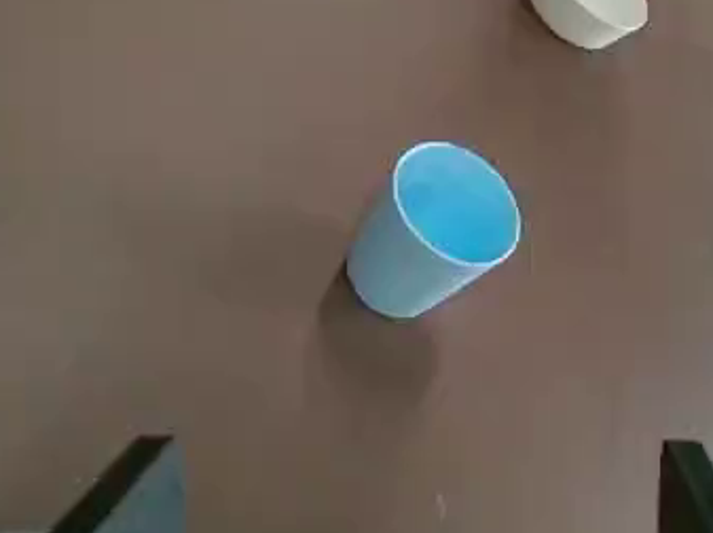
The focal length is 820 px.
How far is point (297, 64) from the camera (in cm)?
53.5
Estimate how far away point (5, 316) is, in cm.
35.7
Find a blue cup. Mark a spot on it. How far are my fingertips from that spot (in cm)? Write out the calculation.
Where the fingertips would meet: pixel (425, 451), depth ≈ 15.6 cm
Blue cup: pixel (445, 225), depth ≈ 46.6 cm
Ahead = object depth - fingertip depth = 46.6 - 15.6 = 31.0 cm
Right of the fingertips ≈ -0.5 cm
Down from the fingertips ≈ -2.8 cm
Total distance = sqrt(ahead^2 + right^2 + down^2) = sqrt(31.0^2 + (-0.5)^2 + (-2.8)^2) = 31.1 cm
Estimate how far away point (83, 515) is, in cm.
11.2
